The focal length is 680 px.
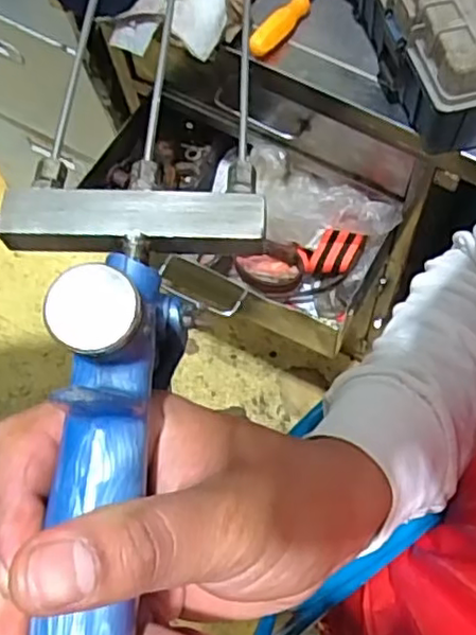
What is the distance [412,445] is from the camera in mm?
273

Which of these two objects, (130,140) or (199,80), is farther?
(130,140)

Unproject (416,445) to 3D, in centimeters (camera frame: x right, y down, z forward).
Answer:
(7.4, 5.3, 27.4)

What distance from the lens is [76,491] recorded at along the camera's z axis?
0.636ft

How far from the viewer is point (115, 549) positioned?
0.177 metres

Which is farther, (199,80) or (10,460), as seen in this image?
(199,80)

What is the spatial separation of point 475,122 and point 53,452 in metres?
0.496

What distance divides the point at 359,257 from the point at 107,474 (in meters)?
0.701

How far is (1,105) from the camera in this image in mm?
1259

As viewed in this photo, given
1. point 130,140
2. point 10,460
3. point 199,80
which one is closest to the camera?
point 10,460

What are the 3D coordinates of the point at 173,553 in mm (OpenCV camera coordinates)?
(-16, 63, 185)

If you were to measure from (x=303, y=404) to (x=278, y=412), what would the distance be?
0.058 metres

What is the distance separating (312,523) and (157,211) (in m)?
0.117

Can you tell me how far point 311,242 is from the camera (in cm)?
85.7

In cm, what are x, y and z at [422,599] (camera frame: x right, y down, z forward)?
(9.5, 14.4, 33.8)

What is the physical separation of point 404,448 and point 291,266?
646 millimetres

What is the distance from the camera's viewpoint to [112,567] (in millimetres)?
176

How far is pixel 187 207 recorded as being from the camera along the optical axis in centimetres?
23.8

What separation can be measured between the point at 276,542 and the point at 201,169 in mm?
749

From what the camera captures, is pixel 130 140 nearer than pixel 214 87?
No

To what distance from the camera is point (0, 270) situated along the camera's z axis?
5.212ft

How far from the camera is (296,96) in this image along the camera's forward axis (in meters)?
0.682

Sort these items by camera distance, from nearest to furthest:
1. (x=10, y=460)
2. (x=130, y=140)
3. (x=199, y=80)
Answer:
1. (x=10, y=460)
2. (x=199, y=80)
3. (x=130, y=140)
